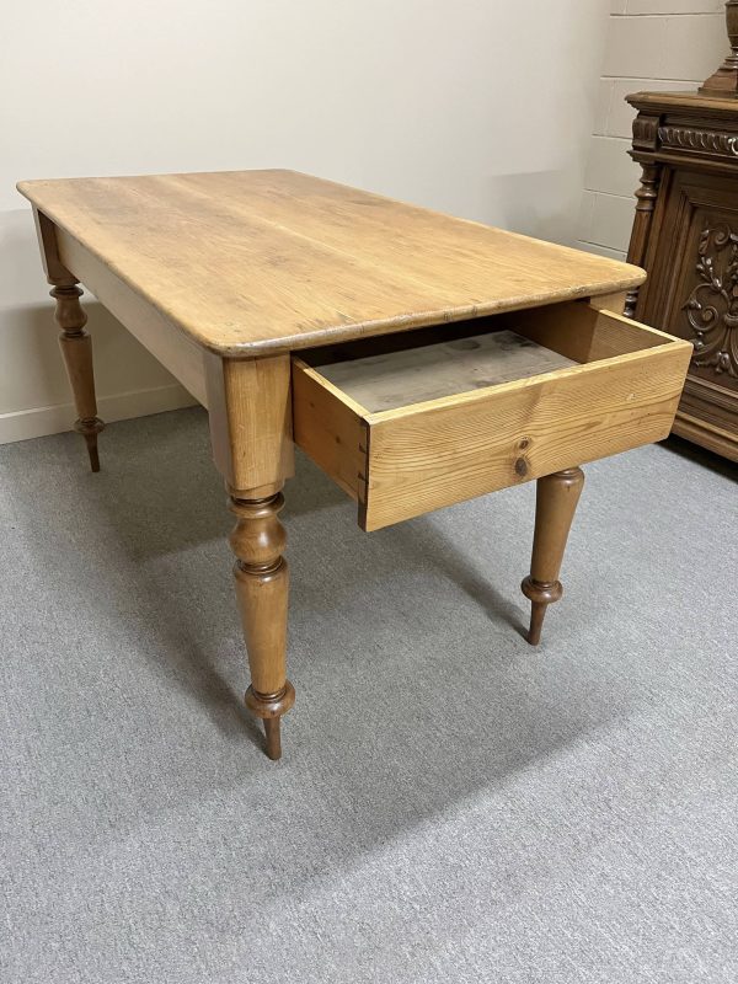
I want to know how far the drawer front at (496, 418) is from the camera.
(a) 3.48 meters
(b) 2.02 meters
b
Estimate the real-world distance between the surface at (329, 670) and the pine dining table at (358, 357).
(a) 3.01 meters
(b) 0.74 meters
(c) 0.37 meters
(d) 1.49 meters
b
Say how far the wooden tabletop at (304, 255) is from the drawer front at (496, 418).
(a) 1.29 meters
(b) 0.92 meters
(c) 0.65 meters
c
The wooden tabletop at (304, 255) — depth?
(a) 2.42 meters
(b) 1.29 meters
a
